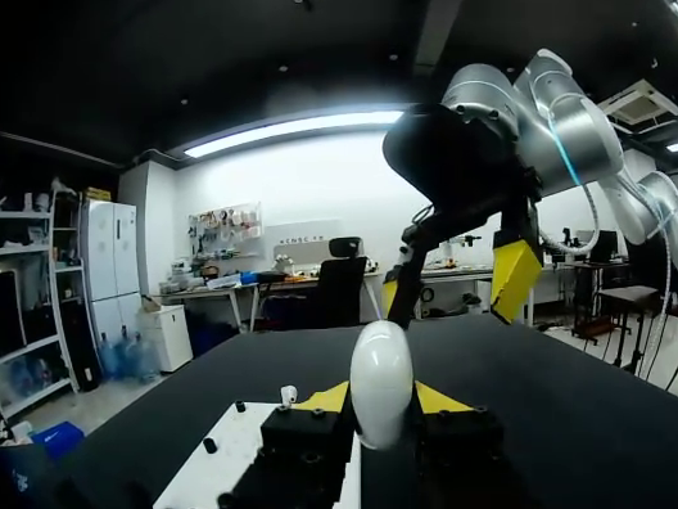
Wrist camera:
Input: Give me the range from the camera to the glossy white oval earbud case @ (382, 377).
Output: Approx. 0.08 m.
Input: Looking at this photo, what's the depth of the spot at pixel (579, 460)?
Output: Approx. 0.10 m.
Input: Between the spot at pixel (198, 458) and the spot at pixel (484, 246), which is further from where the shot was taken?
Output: The spot at pixel (484, 246).
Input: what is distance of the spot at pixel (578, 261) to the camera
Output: Approx. 2.05 m.
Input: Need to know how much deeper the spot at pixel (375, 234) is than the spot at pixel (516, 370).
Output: Approx. 2.75 m.
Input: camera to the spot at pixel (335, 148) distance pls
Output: Approx. 3.18 m.
